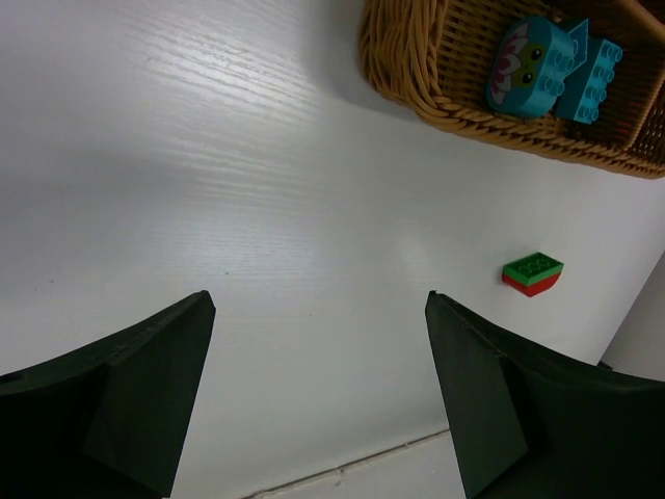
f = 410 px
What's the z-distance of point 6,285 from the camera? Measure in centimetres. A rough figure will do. Maybe 19cm.
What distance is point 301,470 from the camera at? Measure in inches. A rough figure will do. Around 16in.
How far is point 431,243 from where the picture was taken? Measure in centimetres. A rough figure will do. 35cm.
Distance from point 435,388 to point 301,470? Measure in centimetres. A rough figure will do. I'd say 18cm.
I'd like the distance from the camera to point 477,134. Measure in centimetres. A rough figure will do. That's 24cm.
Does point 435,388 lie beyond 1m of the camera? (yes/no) No.
